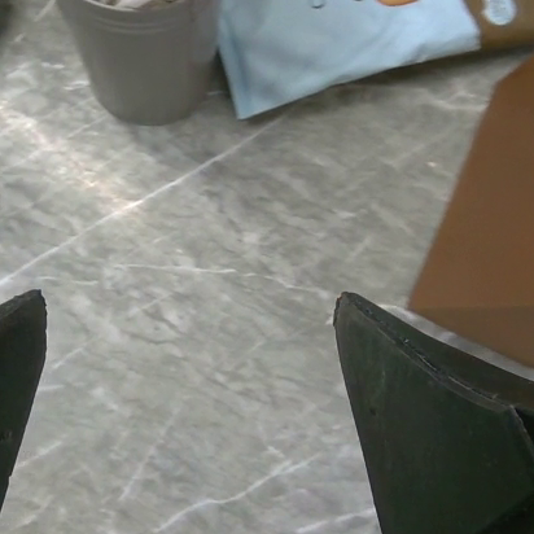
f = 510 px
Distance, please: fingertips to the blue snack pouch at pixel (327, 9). The fingertips are 32.8 cm from the blue snack pouch at pixel (327, 9).
